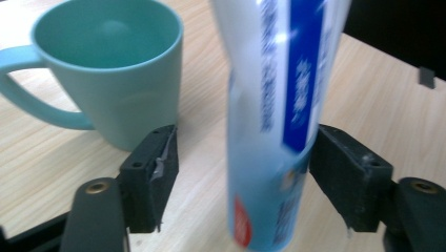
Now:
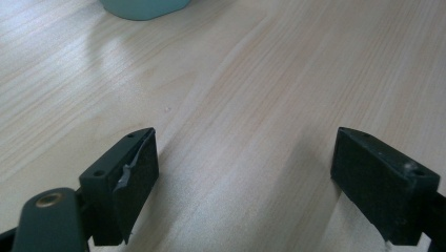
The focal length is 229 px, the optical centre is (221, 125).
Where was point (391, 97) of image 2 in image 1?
[300, 238]
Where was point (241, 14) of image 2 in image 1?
[206, 150]
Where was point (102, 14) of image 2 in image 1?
[97, 142]
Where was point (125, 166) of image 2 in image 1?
on the gripper
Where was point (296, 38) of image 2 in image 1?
hidden
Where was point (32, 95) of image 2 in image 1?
[36, 219]
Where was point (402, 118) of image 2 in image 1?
out of view
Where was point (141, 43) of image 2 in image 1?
hidden
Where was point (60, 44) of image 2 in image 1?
[63, 169]
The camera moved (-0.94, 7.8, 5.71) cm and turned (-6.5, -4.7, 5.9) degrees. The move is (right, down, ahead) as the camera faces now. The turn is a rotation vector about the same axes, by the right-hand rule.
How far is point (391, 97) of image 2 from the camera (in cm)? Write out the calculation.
In image 1: (300, 238)
Lens distortion: small
Without the rotation = (300, 238) rotated by (6.5, 4.7, -5.9) degrees = (327, 201)
Parallax in y = 201 - 97 = 104 px
Pixels from centre = 201 - 125 = 76 px
Depth = (focal length × move down - pixels from centre × move ahead) / parallax = (229 × 7.8 - 76 × 5.71) / 104 = (1786.2 - 433.96) / 104 = 1352.24 / 104 = 13.0 cm
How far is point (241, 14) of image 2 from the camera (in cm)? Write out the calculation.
In image 1: (206, 150)
Lens distortion: small
Without the rotation = (206, 150) rotated by (6.5, 4.7, -5.9) degrees = (226, 124)
Parallax in y = 124 - 14 = 110 px
Pixels from centre = 124 - 125 = -1 px
Depth = (focal length × move down - pixels from centre × move ahead) / parallax = (229 × 7.8 - (-1) × 5.71) / 110 = (1786.2 - (-5.71)) / 110 = 1791.91 / 110 = 16.3 cm
